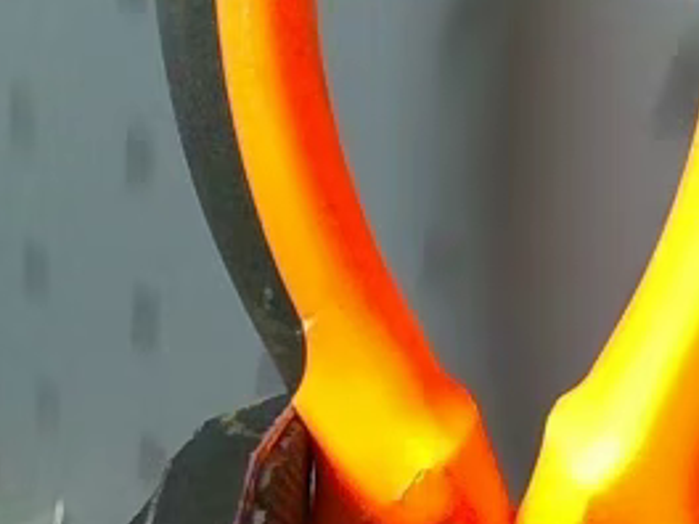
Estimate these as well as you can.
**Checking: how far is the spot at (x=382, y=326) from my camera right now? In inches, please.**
3.3in

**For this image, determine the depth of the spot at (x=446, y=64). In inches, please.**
4.1in

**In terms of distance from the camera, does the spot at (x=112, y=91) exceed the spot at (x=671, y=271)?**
Yes

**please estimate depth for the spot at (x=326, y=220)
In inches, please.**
3.2in

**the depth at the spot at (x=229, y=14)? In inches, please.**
3.0in

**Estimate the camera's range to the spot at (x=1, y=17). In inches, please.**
5.6in

